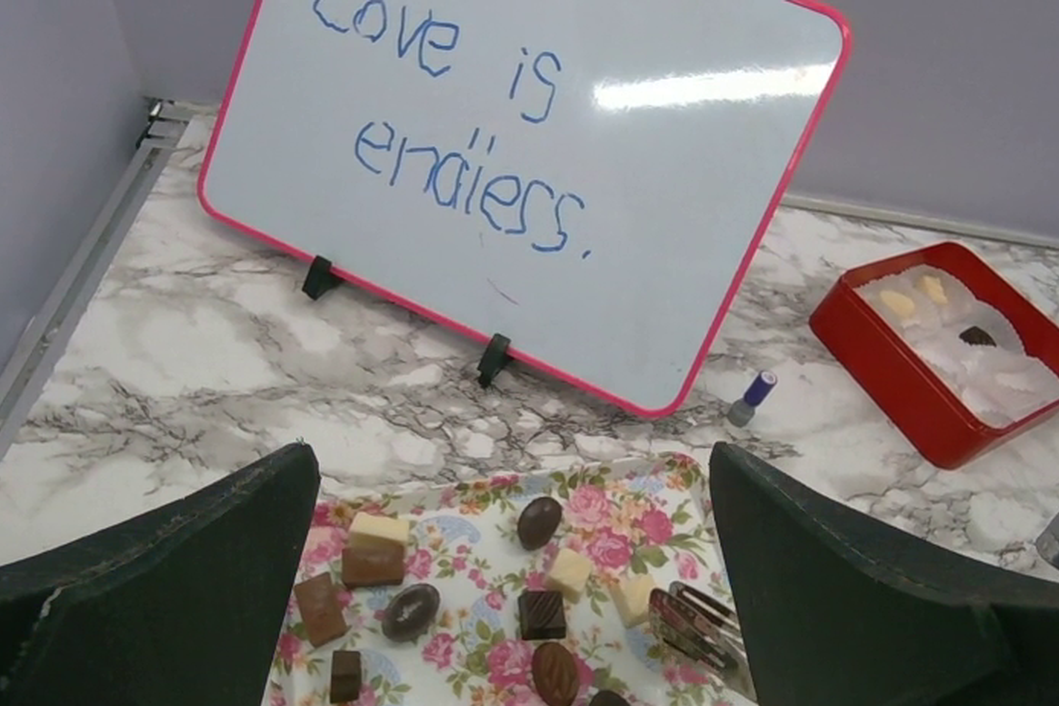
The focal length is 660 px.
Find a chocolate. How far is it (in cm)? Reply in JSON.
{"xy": [414, 609], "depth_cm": 37.3}
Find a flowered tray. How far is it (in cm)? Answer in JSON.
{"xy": [444, 682], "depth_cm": 36.9}
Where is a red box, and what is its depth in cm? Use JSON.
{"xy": [948, 433], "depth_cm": 52.4}
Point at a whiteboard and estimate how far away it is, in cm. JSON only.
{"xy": [525, 156], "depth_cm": 47.7}
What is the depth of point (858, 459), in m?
0.533
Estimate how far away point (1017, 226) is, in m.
0.808
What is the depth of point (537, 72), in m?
0.469
